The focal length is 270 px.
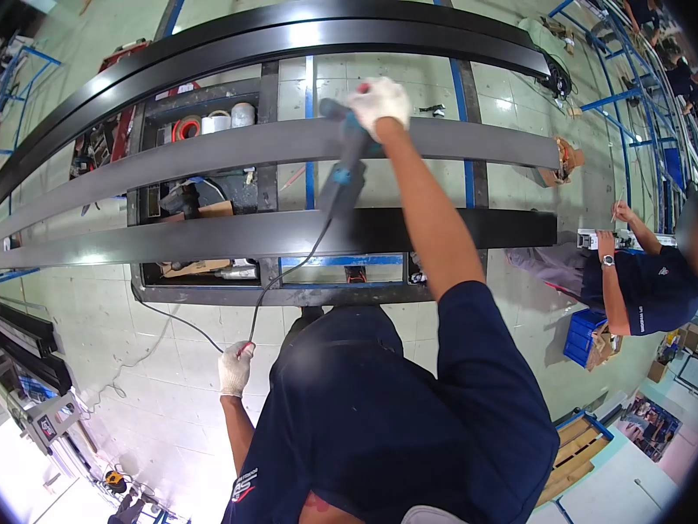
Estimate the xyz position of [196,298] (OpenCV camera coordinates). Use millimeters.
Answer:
(-433, 105, 670)

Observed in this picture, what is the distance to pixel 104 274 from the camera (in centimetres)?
130.8

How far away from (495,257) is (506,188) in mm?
449

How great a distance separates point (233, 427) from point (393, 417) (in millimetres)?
416

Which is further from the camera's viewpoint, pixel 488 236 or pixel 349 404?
pixel 488 236

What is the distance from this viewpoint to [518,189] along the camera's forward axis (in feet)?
4.764

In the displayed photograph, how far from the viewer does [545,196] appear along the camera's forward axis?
4.836 ft

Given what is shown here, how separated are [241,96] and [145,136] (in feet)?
1.169

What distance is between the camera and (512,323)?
5.197ft

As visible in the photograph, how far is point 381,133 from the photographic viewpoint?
404 millimetres

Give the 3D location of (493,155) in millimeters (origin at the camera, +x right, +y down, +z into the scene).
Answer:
(427, -307, 656)

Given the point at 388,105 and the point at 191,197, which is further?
the point at 191,197

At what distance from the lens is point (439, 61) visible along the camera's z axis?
4.138 ft

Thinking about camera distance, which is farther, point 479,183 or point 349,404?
point 479,183

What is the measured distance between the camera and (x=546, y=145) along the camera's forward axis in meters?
0.613

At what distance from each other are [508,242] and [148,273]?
3.500 feet

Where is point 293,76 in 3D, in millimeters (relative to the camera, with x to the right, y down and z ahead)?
(-309, -1066, 1249)

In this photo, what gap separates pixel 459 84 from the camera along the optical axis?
0.635 metres

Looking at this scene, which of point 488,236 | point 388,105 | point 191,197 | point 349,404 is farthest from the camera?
point 191,197

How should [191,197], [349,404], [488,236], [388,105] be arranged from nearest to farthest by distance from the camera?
[349,404] → [388,105] → [488,236] → [191,197]

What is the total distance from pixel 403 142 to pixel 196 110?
2.111 ft

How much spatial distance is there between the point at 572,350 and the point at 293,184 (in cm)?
250.5

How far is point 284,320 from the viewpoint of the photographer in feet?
4.881
